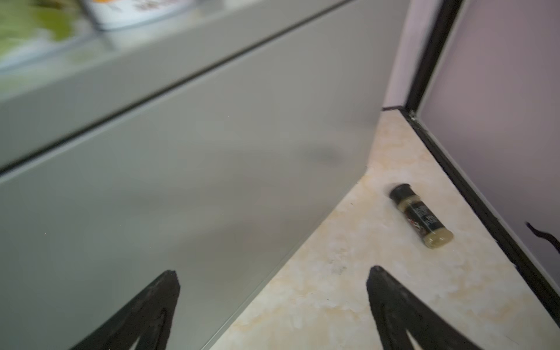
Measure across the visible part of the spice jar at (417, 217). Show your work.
True size ~ 4.0 cm
Edge pixels: (410, 224), (428, 208)
Size in the image = sqrt((428 - 410)**2 + (224 - 208)**2) = 24 px
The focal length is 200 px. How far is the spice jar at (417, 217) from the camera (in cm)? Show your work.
Depth = focal length * true size / size in the image = 200 * 4.0 / 24 = 33.3 cm
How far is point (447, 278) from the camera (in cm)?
30.0
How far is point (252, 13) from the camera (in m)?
0.112
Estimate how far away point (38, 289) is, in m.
0.104
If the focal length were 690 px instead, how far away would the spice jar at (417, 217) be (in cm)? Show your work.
Depth = focal length * true size / size in the image = 690 * 4.0 / 24 = 115.0 cm
